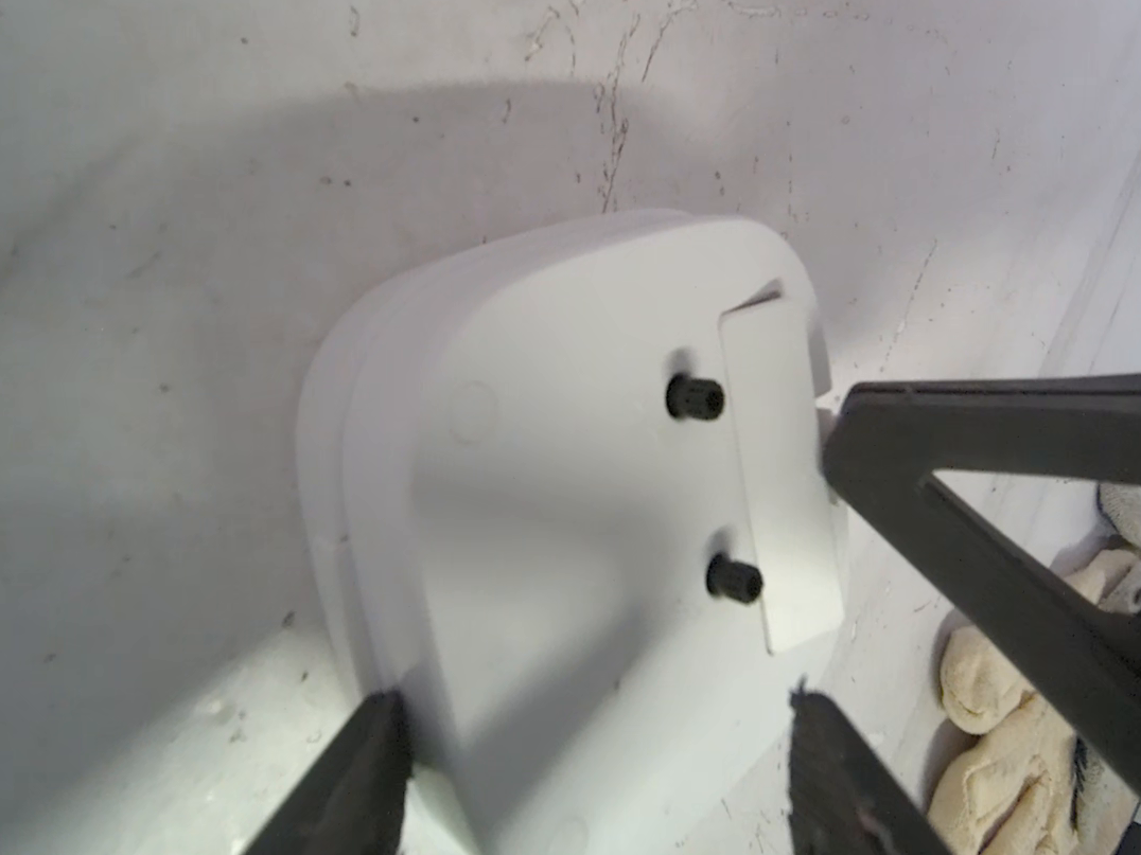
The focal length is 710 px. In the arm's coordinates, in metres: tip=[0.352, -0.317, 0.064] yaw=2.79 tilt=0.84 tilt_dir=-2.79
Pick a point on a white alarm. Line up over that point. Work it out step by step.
White alarm: pixel (542, 497)
Going straight down, the gripper lands at: (585, 720)
Error right in the image ≈ -0.008 m
Error up in the image ≈ 0.030 m
Image right, in the arm's axes = (cos(yaw), sin(yaw)) = (cos(2.79), sin(2.79)) = (-0.939, 0.344)
Image up, in the arm's axes = (-sin(yaw), cos(yaw)) = (-0.344, -0.939)
Move = error right × image right + error up × image up = -0.008 × (-0.939, 0.344) + 0.030 × (-0.344, -0.939) = (-0.003, -0.031) m
New position = tip + move = (0.352, -0.317) + (-0.003, -0.031) = (0.349, -0.348) m
Distance to move = √((-0.003)² + (-0.031)²) = 0.031 m
Lined up already (within 0.02 m)? 0.031 ≥ 0.02, so no
